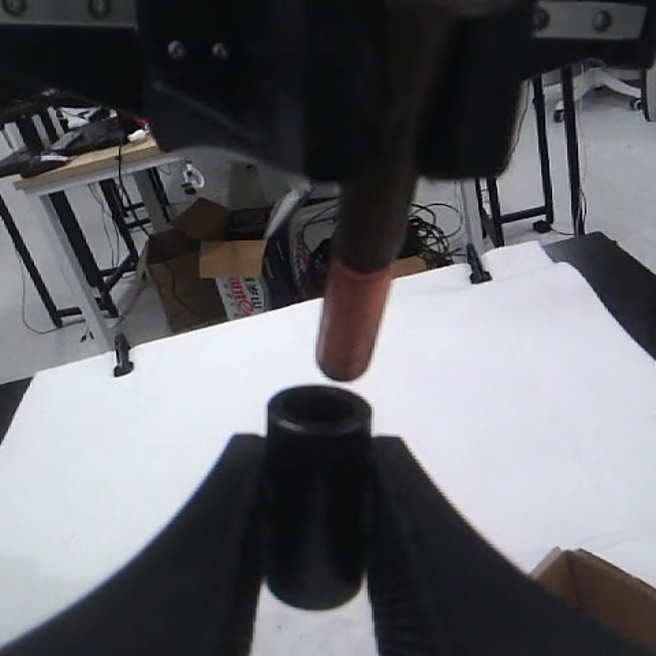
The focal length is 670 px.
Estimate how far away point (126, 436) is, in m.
0.635
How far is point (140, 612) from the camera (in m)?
0.066
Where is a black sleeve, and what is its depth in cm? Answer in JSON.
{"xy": [316, 500], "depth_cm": 10.4}
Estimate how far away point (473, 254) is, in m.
0.764
